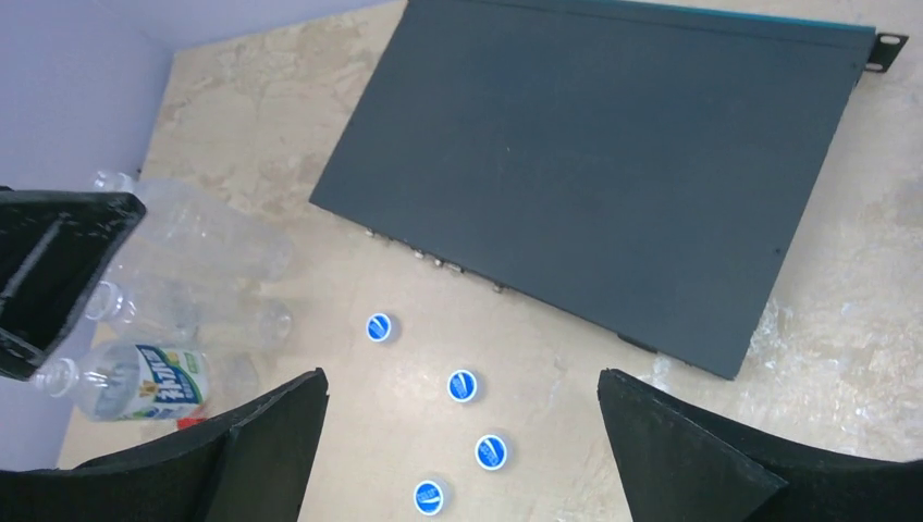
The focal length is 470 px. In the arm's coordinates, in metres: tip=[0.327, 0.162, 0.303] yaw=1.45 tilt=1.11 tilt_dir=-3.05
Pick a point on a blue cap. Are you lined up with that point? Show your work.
Blue cap: pixel (463, 381)
Going straight down, the gripper lands at: (598, 412)
Gap right in the picture ≈ -0.117 m
Gap up in the picture ≈ 0.030 m
Picture right, in the arm's axes = (cos(yaw), sin(yaw)) = (cos(1.45), sin(1.45)) = (0.121, 0.993)
Picture up, in the arm's axes = (-sin(yaw), cos(yaw)) = (-0.993, 0.121)
Move = gap right × picture right + gap up × picture up = -0.117 × (0.121, 0.993) + 0.030 × (-0.993, 0.121) = (-0.044, -0.113) m
Goal = tip + move = (0.327, 0.162) + (-0.044, -0.113) = (0.283, 0.049) m
Distance to move = √((-0.044)² + (-0.113)²) = 0.121 m
Lined up (within 0.02 m)? 0.121 ≥ 0.02, so no
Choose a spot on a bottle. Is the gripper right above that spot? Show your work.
Bottle: pixel (191, 223)
Going straight down, the gripper lands at: (598, 412)
Gap right in the picture ≈ -0.345 m
Gap up in the picture ≈ 0.178 m
Picture right, in the arm's axes = (cos(yaw), sin(yaw)) = (cos(1.45), sin(1.45)) = (0.121, 0.993)
Picture up, in the arm's axes = (-sin(yaw), cos(yaw)) = (-0.993, 0.121)
Move = gap right × picture right + gap up × picture up = -0.345 × (0.121, 0.993) + 0.178 × (-0.993, 0.121) = (-0.218, -0.321) m
Goal = tip + move = (0.327, 0.162) + (-0.218, -0.321) = (0.109, -0.159) m
Distance to move = √((-0.218)² + (-0.321)²) = 0.388 m
Lined up (within 0.02 m)? 0.388 ≥ 0.02, so no
